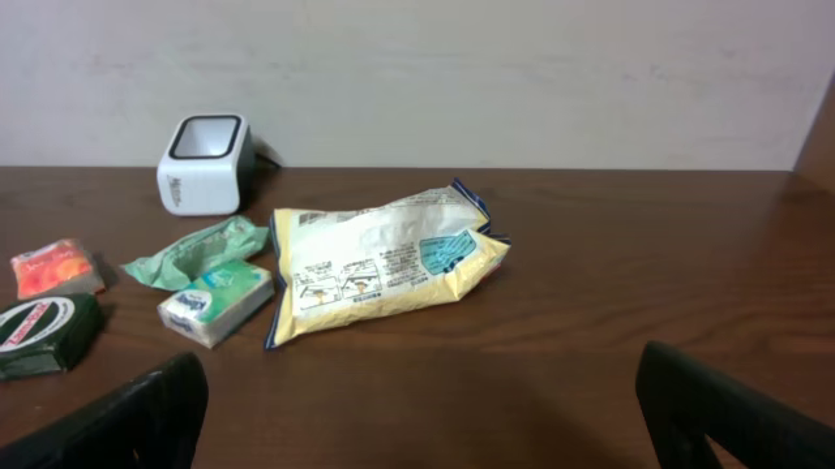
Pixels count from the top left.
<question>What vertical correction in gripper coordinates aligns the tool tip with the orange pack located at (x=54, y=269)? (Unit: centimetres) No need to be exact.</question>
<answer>10 cm down</answer>
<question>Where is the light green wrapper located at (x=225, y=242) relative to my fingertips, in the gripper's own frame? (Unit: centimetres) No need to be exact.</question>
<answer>18 cm to the left, then 10 cm down, then 28 cm forward</answer>
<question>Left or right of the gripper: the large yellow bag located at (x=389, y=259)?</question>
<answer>Left</answer>
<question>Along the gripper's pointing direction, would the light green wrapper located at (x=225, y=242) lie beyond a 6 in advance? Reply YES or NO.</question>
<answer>YES</answer>
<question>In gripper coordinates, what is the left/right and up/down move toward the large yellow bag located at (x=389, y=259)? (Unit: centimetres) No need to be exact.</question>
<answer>2 cm to the left, then 9 cm down</answer>
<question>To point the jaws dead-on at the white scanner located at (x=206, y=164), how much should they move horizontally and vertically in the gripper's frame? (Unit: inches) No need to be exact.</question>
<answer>9 in to the left, then 2 in down</answer>
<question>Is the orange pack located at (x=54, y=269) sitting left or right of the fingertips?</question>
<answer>Left</answer>
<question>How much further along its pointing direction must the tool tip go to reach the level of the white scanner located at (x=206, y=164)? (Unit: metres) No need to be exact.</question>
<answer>0.38 m</answer>
